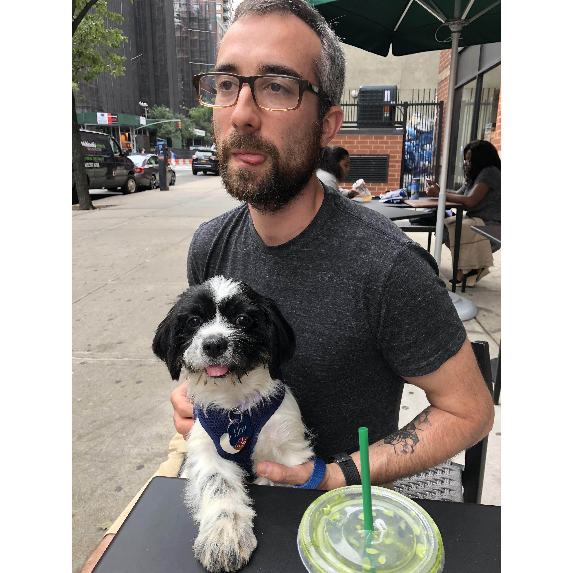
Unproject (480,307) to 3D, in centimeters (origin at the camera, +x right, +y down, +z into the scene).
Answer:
(273, 30, 609)

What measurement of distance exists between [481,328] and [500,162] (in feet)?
10.6

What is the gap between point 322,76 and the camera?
1803mm

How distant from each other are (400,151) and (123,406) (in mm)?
12254

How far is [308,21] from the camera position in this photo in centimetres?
177

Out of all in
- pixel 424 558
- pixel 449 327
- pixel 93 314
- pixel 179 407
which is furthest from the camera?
pixel 93 314

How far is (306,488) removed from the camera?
1272 millimetres

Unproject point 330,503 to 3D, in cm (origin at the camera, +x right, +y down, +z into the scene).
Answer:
(11, 53, 106)

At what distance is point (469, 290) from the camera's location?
6785 mm

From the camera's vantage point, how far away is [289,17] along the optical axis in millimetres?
1698

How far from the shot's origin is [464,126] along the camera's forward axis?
13.2 m

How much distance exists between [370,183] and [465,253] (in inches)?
324

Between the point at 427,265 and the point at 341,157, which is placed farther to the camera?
the point at 341,157

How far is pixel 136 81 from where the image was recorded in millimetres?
34469

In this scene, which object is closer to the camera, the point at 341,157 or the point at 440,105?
the point at 341,157

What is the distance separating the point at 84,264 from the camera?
28.5 feet

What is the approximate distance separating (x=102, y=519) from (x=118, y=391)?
164 centimetres

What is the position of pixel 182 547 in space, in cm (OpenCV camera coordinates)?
(-26, 65, 109)

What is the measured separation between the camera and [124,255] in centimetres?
926

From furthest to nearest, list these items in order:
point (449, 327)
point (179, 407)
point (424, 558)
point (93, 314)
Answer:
point (93, 314)
point (179, 407)
point (449, 327)
point (424, 558)

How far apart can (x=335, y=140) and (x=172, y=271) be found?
7.57 meters

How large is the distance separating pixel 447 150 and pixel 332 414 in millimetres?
5109
